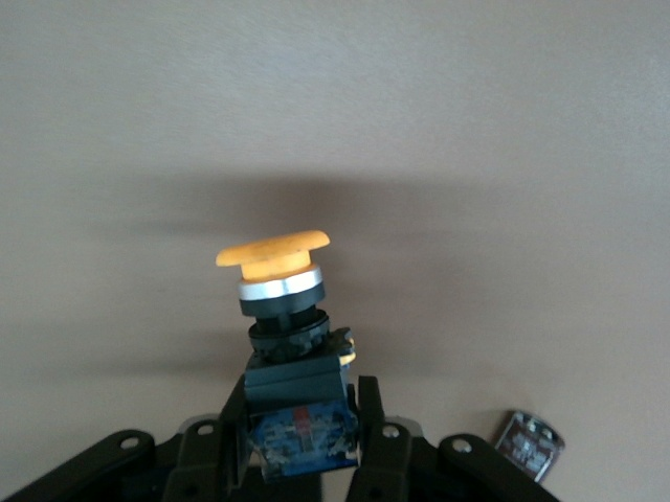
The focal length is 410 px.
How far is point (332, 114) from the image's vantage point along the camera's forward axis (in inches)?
7.31

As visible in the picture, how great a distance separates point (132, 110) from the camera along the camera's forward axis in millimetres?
179

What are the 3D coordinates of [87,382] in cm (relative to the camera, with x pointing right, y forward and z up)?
(-13.4, 21.4, -6.9)

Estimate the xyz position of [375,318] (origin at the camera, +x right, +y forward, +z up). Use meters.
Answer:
(0.020, 0.215, -0.035)

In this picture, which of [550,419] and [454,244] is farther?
[550,419]

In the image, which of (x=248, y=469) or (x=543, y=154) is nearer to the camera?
(x=543, y=154)

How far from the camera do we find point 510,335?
0.735 feet

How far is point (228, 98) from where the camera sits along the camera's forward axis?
0.593 ft

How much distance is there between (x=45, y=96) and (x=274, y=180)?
0.345 ft

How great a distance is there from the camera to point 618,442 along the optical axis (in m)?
0.25

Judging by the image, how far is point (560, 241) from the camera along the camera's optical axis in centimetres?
21.1

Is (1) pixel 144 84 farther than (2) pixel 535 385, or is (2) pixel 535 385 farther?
(2) pixel 535 385

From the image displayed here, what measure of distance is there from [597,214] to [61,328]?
282 mm

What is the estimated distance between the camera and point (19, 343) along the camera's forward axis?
8.10 inches

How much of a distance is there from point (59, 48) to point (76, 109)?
0.080 feet

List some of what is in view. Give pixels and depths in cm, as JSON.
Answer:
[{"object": "orange cap", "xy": [274, 249], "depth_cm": 13.3}]

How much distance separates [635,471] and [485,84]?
26.0cm

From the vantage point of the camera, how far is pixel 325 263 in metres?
0.20
